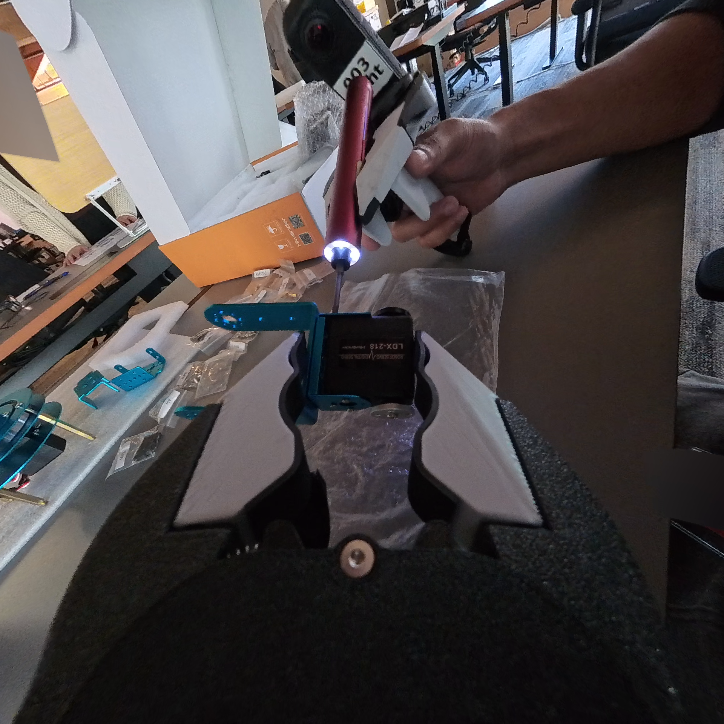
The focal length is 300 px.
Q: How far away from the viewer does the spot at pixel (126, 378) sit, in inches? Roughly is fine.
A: 15 inches
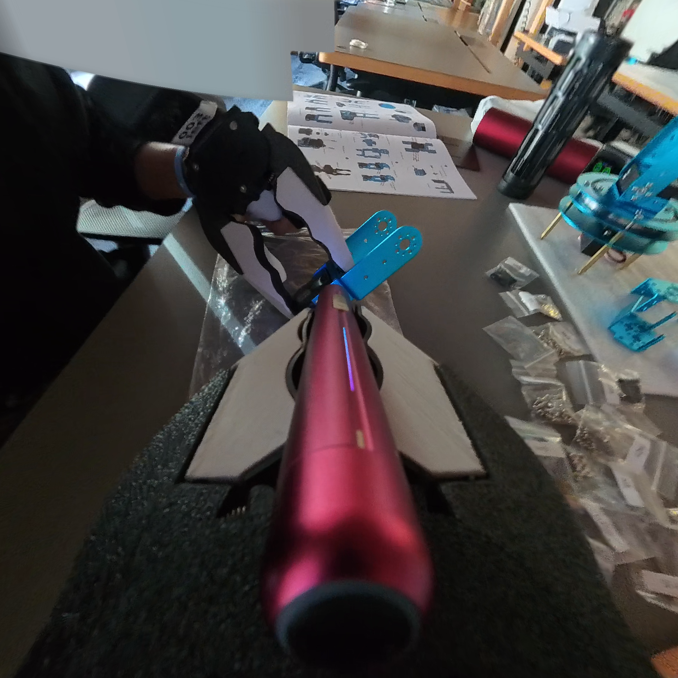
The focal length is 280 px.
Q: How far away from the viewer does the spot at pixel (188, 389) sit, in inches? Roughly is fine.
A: 8 inches
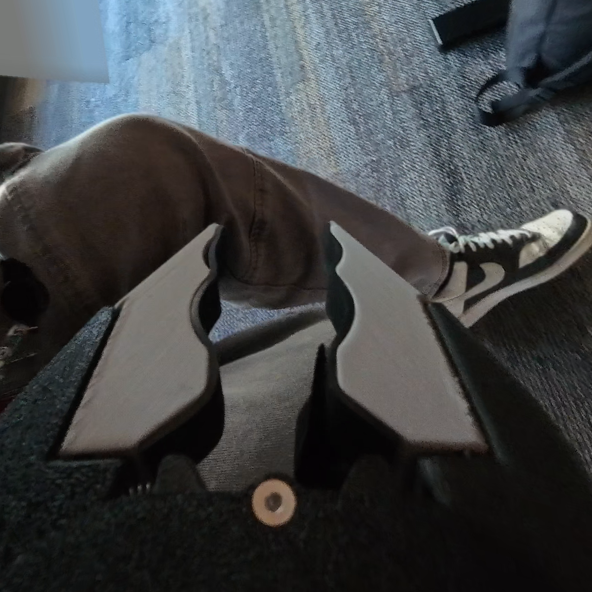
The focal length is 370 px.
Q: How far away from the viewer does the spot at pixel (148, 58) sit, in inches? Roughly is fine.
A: 43 inches
